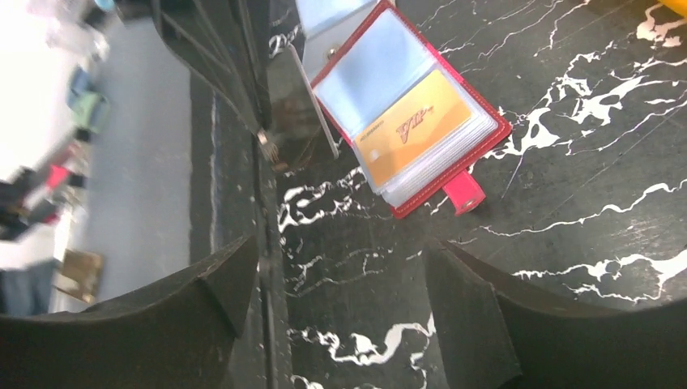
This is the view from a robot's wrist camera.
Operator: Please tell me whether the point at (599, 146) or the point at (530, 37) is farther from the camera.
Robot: the point at (530, 37)
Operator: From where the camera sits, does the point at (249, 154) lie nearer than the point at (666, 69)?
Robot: nope
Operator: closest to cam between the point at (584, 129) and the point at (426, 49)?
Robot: the point at (584, 129)
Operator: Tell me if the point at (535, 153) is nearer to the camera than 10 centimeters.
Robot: nope
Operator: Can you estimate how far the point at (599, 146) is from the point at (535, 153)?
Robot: 3.4 centimeters
